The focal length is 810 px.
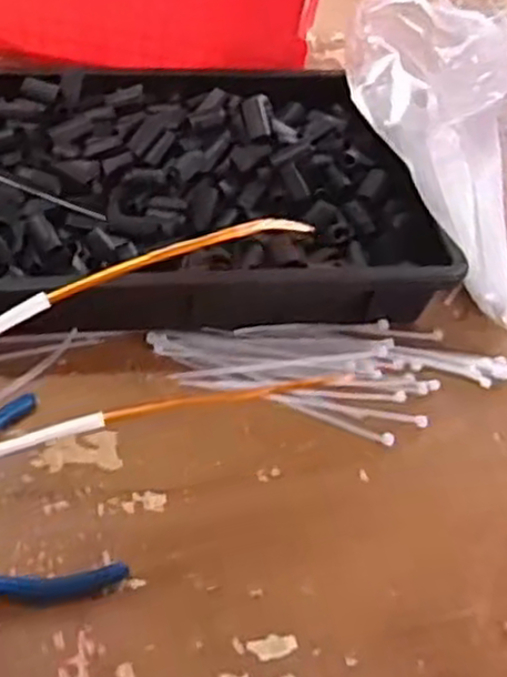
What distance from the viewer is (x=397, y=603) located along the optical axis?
477 mm

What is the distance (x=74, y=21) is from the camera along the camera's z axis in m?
0.710

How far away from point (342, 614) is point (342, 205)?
292 millimetres

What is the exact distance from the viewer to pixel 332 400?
21.49 inches

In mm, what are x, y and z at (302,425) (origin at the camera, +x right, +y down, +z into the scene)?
(29, 52, 531)

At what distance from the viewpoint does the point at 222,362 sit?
21.53 inches

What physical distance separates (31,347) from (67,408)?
0.050 metres

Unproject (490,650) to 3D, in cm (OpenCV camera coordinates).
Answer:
(12.0, 15.8, 46.8)

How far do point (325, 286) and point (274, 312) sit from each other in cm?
4.0

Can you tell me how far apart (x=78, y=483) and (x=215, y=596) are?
0.099m

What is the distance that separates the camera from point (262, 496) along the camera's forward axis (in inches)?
19.60

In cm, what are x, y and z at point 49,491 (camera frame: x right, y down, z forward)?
(-11.9, 8.7, 47.4)

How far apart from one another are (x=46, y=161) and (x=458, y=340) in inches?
12.77

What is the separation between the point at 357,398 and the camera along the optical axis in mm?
549

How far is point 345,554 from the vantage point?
0.489 m

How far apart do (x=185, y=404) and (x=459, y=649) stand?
0.652ft

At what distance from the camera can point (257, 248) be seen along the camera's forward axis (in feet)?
1.908

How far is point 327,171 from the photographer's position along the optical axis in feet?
2.048
